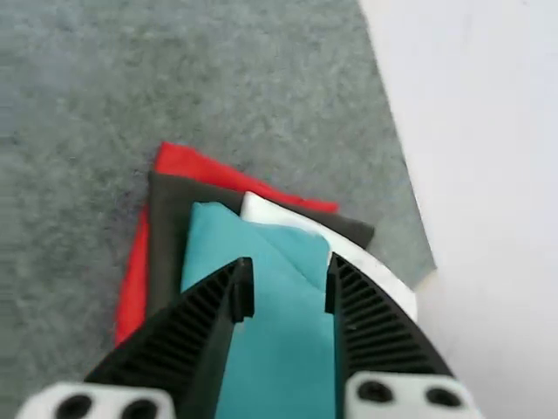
(1) Depth reading at pixel column 359, row 116?
Solution: Approximately 0.441 metres.
(2) Is pixel column 86, row 333 out past 0.1 metres from the camera? True or false?
Solution: True.
(3) which is deeper pixel column 411, row 157 or pixel column 98, row 156
Solution: Pixel column 411, row 157.
(4) Out of pixel column 504, row 78 and pixel column 520, row 270, which one is the farther away?
Solution: Pixel column 520, row 270.
(5) What's the distance from my viewpoint to pixel column 469, row 160?
Solution: Approximately 0.448 metres.
